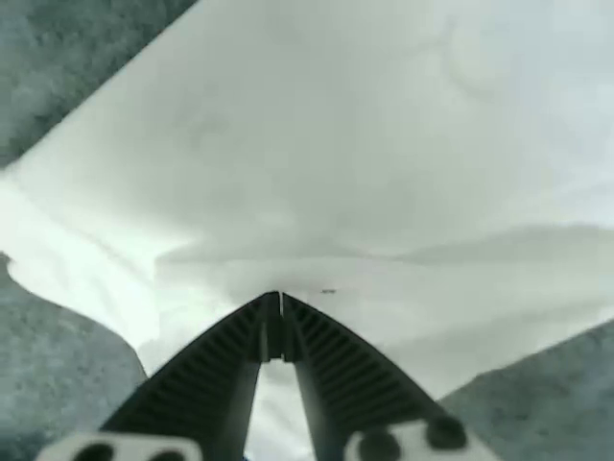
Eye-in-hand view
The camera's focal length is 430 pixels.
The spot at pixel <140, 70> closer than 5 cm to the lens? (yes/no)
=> No
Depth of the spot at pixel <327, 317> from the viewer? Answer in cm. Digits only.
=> 11.7
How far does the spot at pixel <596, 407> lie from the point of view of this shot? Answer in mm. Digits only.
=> 175
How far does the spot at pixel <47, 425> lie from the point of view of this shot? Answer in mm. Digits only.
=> 167
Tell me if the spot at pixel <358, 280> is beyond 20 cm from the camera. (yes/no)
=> No
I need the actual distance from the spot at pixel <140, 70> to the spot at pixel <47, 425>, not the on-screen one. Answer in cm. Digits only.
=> 14.0
